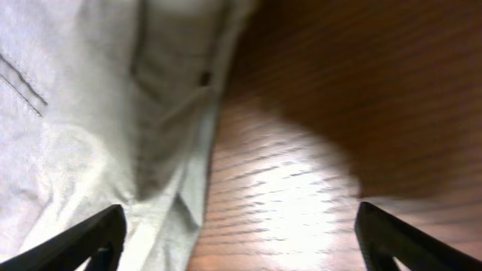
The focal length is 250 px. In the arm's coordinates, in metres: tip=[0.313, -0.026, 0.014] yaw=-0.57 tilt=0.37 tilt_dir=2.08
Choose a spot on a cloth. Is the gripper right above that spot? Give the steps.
Cloth: pixel (109, 61)
Going straight down, the gripper lands at: (257, 191)
Error right in the image: about -0.084 m
Error up in the image: about 0.063 m
Image right, in the arm's axes = (cos(yaw), sin(yaw)) = (cos(-0.57), sin(-0.57)) = (0.842, -0.540)
Image up, in the arm's axes = (-sin(yaw), cos(yaw)) = (0.540, 0.842)
Move = error right * image right + error up * image up = -0.084 * (0.842, -0.540) + 0.063 * (0.540, 0.842) = (-0.037, 0.098) m
New position = tip + move = (0.313, -0.026) + (-0.037, 0.098) = (0.276, 0.072) m
Length of the move = sqrt((-0.037)^2 + 0.098^2) = 0.105 m
Lined up (within 0.02 m)? 0.105 >= 0.02, so no
